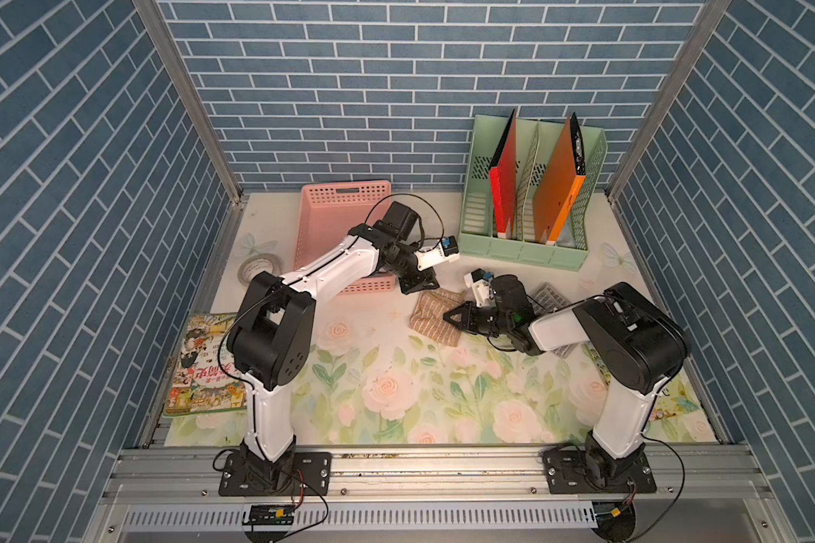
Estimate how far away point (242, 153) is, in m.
1.158
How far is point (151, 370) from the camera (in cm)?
87.2
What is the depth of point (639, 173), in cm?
115.6
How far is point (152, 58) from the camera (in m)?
0.880
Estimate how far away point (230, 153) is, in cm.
116.1
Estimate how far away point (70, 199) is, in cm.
65.3
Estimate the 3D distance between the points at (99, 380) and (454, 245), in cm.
69.6
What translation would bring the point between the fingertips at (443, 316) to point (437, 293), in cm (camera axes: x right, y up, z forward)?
-1.3, 4.9, 3.4
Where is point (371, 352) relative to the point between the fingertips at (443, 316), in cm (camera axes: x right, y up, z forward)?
-16.9, -7.3, -4.9
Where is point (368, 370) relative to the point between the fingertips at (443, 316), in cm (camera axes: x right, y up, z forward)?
-17.4, -10.3, -7.6
